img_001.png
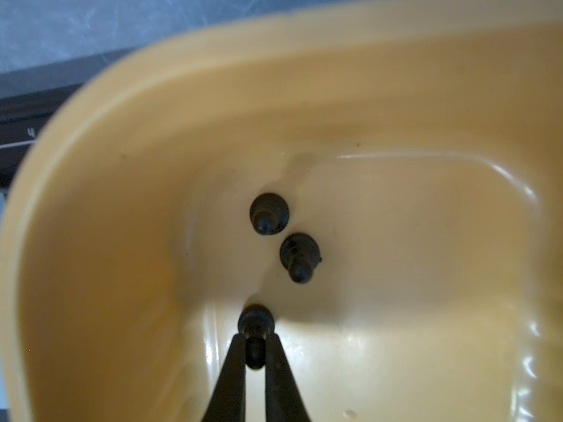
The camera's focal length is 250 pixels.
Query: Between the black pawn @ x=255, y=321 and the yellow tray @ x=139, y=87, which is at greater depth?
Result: black pawn
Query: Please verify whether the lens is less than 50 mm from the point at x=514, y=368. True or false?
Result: False.
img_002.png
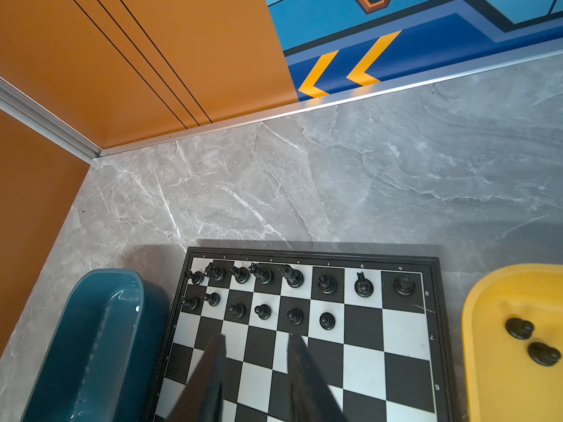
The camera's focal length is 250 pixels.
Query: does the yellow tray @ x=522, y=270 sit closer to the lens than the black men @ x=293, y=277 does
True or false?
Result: True.
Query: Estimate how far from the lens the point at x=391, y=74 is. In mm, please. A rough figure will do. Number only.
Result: 412
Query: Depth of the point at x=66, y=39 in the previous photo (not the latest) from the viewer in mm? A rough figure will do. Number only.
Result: 95
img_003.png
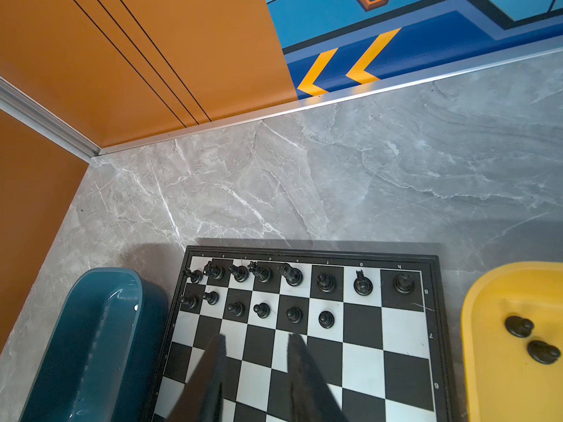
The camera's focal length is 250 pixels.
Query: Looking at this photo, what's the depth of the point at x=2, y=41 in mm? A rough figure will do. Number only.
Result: 396
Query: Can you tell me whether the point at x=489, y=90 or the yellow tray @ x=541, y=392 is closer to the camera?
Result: yellow tray @ x=541, y=392
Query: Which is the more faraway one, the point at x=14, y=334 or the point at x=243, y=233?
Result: point at x=14, y=334
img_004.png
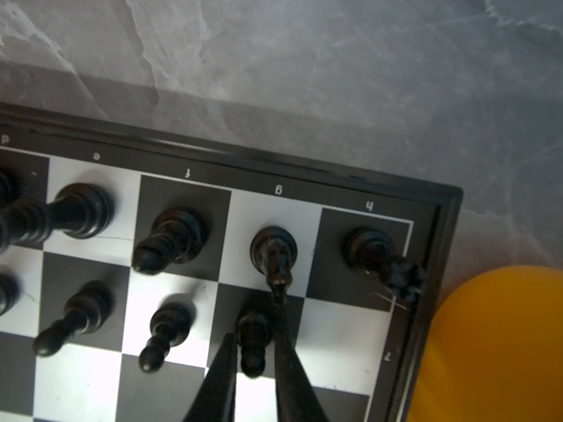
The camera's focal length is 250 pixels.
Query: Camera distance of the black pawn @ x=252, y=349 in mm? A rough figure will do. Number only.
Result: 85
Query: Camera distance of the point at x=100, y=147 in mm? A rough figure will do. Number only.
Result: 87
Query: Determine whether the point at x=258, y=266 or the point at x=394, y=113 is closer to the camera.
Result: point at x=258, y=266
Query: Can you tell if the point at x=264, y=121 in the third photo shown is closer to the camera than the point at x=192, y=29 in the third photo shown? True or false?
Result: False.
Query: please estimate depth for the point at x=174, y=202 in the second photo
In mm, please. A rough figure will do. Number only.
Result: 449
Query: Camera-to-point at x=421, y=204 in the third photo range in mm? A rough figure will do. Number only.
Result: 305
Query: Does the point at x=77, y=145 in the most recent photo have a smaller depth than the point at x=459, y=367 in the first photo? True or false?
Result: True.
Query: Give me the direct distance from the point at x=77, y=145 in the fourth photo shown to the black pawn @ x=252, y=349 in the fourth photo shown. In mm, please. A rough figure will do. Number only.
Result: 96
